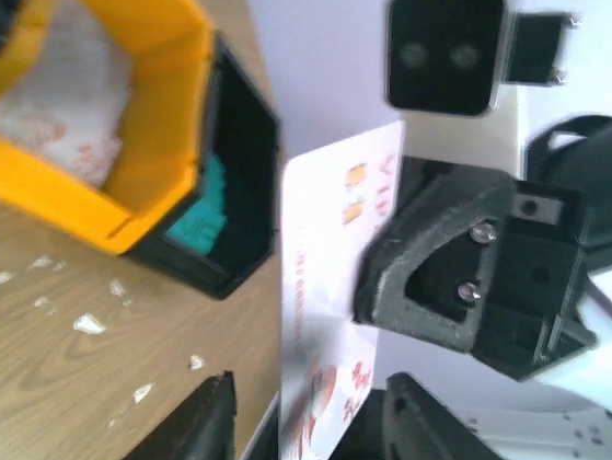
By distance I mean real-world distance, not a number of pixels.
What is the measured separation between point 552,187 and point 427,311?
3.07 inches

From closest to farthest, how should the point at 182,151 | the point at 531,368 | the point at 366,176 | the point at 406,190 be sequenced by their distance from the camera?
the point at 366,176 < the point at 406,190 < the point at 531,368 < the point at 182,151

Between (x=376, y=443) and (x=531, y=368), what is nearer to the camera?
(x=531, y=368)

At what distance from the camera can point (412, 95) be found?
16.4cm

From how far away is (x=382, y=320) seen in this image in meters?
0.105

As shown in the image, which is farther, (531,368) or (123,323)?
(123,323)

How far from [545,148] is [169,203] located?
0.222 meters

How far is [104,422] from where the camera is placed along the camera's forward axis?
277 millimetres

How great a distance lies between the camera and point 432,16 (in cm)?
15.0

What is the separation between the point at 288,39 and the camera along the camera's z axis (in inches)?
25.10

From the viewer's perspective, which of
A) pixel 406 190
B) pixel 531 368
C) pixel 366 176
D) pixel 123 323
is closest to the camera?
pixel 366 176

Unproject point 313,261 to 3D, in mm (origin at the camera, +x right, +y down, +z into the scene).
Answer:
(1, 6, 80)

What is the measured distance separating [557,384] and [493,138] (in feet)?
0.712

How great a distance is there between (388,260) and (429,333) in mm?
43

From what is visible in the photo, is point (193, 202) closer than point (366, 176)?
No

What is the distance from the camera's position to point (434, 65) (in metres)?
0.156

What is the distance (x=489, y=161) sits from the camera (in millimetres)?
160

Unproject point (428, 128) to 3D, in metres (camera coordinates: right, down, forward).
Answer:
(0.047, -0.039, 0.166)

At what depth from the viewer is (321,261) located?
3.26 inches

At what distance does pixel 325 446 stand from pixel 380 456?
1.129 feet

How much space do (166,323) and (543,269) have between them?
0.929 ft

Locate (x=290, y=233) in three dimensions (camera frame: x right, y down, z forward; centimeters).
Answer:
(-0.2, 0.1, 7.0)

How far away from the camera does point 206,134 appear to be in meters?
0.296
